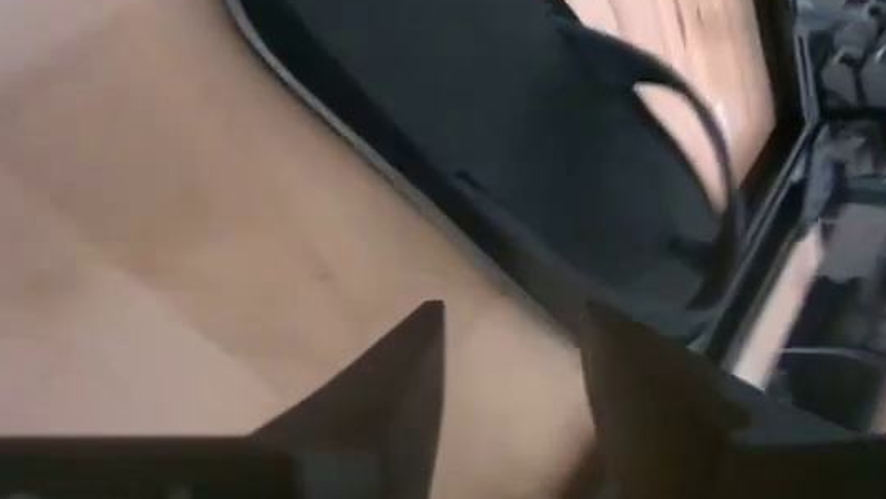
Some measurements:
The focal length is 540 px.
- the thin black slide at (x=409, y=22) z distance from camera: 146 millimeters
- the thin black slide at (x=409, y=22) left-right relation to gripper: Left
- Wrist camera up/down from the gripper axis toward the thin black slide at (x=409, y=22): Up
